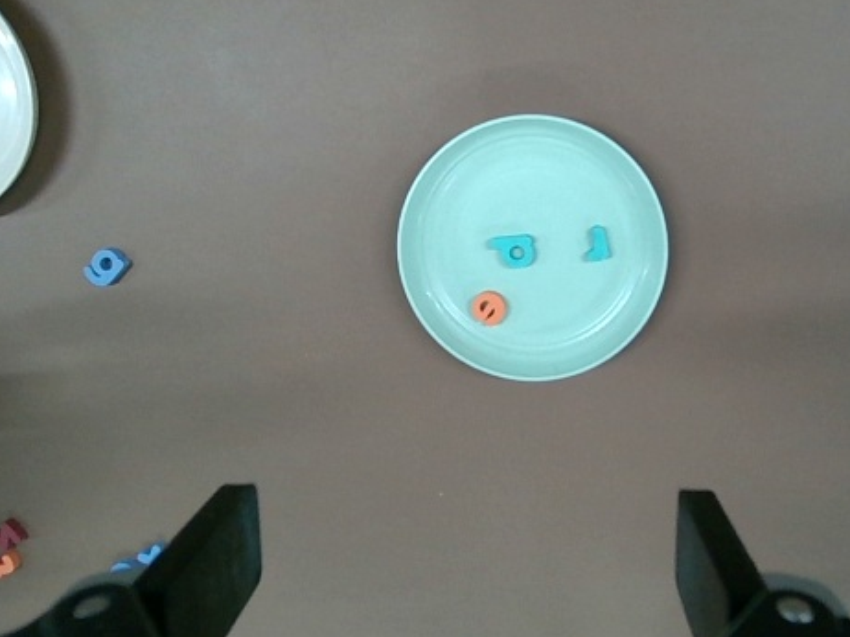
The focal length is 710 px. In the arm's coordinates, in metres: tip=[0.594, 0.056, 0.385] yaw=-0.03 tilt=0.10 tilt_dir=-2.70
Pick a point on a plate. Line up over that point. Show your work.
Plate: pixel (530, 225)
Going straight down, the gripper lands at: (547, 243)
Offset right in the picture ≈ -0.012 m
Offset up in the picture ≈ 0.014 m
Picture right, in the arm's axes = (cos(yaw), sin(yaw)) = (cos(-0.03), sin(-0.03)) = (1.000, -0.030)
Picture up, in the arm's axes = (-sin(yaw), cos(yaw)) = (0.030, 1.000)
Move = offset right * picture right + offset up * picture up = -0.012 * (1.000, -0.030) + 0.014 * (0.030, 1.000) = (-0.012, 0.014) m
New position = tip + move = (0.594, 0.056) + (-0.012, 0.014) = (0.582, 0.070) m
Distance to move = sqrt((-0.012)^2 + 0.014^2) = 0.018 m
Lined up before the move (within 0.02 m)? 0.018 < 0.02, so yes
